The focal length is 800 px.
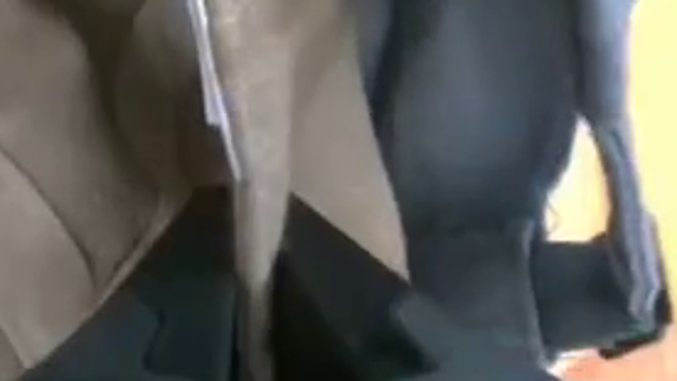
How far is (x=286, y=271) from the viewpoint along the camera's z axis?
8.4 cm

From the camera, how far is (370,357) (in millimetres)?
67

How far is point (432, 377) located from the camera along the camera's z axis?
0.210 ft

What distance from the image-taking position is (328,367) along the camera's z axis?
0.234ft

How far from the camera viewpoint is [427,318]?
74 mm

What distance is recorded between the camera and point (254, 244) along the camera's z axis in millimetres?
89

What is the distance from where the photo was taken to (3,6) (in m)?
0.112

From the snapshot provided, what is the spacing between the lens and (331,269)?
82 mm
